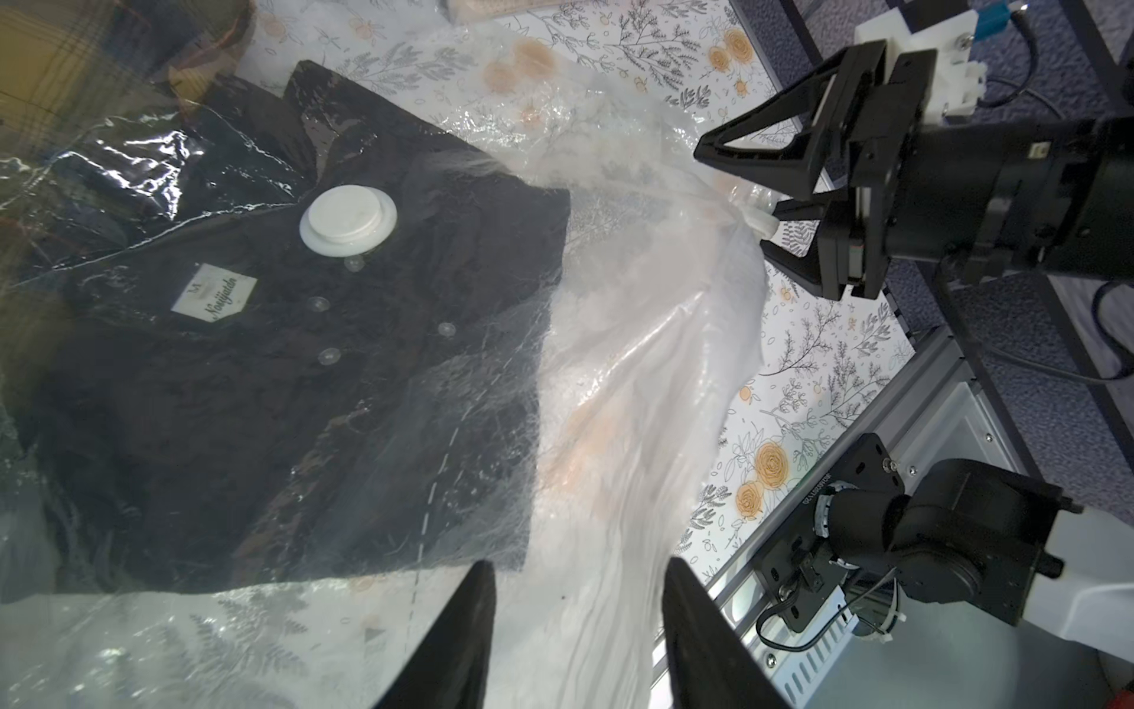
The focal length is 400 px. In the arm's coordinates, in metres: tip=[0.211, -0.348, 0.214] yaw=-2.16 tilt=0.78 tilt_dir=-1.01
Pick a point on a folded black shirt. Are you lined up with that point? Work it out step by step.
Folded black shirt: pixel (308, 398)
Where the gripper would land if lowered straight down: (469, 499)
Error right in the image: about -0.094 m
Error up in the image: about 0.056 m
Image right, in the arm's axes = (cos(yaw), sin(yaw)) = (cos(-2.16), sin(-2.16)) = (-0.556, -0.831)
Image up, in the arm's axes = (-sin(yaw), cos(yaw)) = (0.831, -0.556)
Move = error right * image right + error up * image up = -0.094 * (-0.556, -0.831) + 0.056 * (0.831, -0.556) = (0.099, 0.047) m
New position = tip + move = (0.211, -0.348) + (0.099, 0.047) = (0.310, -0.301) m
Length of the move = sqrt(0.099^2 + 0.047^2) = 0.110 m
Lined up (within 0.02 m)? 0.110 >= 0.02, so no
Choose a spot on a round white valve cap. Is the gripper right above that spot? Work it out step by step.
Round white valve cap: pixel (348, 218)
Where the gripper would land if lowered straight down: (469, 499)
Error right in the image: about -0.085 m
Error up in the image: about 0.163 m
Image right, in the arm's axes = (cos(yaw), sin(yaw)) = (cos(-2.16), sin(-2.16)) = (-0.556, -0.831)
Image up, in the arm's axes = (-sin(yaw), cos(yaw)) = (0.831, -0.556)
Move = error right * image right + error up * image up = -0.085 * (-0.556, -0.831) + 0.163 * (0.831, -0.556) = (0.183, -0.020) m
New position = tip + move = (0.211, -0.348) + (0.183, -0.020) = (0.394, -0.368) m
Length of the move = sqrt(0.183^2 + (-0.020)^2) = 0.184 m
Lined up (within 0.02 m)? 0.184 >= 0.02, so no
